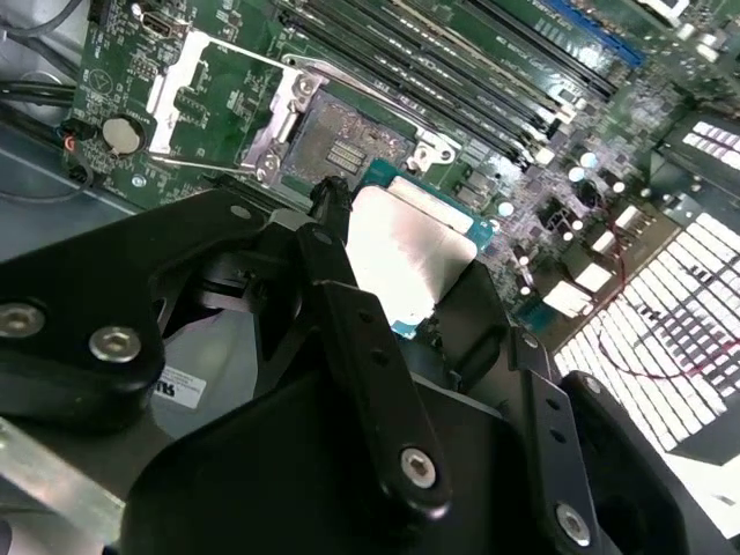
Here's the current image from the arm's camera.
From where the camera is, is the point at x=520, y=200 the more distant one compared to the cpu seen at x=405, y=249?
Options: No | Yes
Yes
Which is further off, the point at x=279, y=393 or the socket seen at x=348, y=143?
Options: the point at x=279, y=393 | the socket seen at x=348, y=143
the socket seen at x=348, y=143
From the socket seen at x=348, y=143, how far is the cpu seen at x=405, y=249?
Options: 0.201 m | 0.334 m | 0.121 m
0.121 m
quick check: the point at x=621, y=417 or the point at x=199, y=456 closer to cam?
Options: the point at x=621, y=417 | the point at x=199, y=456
the point at x=199, y=456
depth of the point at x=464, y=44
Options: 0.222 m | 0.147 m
0.222 m
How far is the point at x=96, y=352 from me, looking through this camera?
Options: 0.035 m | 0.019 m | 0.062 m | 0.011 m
0.062 m
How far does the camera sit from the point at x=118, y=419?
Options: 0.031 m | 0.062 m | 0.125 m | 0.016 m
0.062 m
